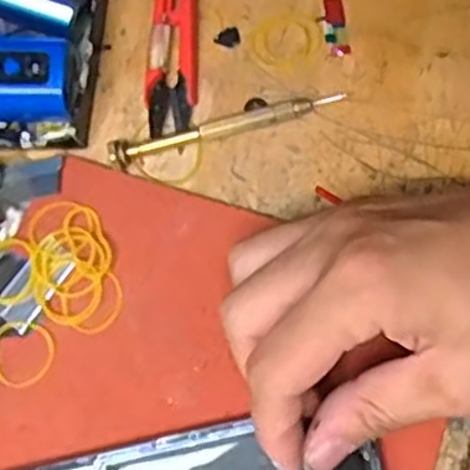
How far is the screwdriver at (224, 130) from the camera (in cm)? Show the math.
Edge pixels: (109, 156), (346, 99)
Physical size across the line of sight ≈ 11.0 cm
Size in the image = √((346 - 109)² + (156 - 99)²) = 244 px
Focal length ≈ 810 px
Distance = focal length · physical size / size in the image = 810 · 11.0 / 244 = 36.5 cm
